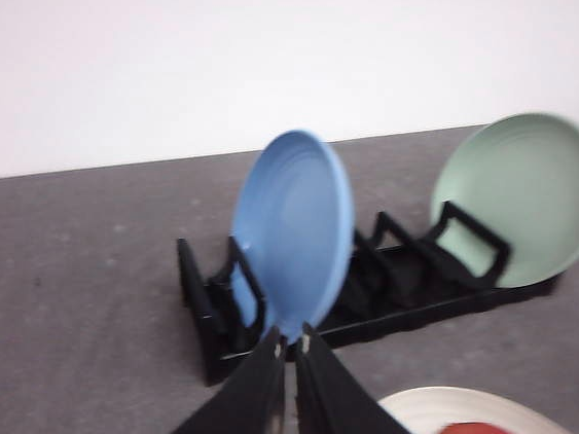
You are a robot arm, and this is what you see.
range to the spot at (224,1) ... 71.0 centimeters.
the spot at (442,421) depth value ... 37.5 centimeters.
the spot at (562,305) camera range ... 51.8 centimeters.
measured depth of the spot at (370,63) ... 86.4 centimeters.
extra camera distance the spot at (570,280) compared to the spot at (370,413) ... 47.9 centimeters.
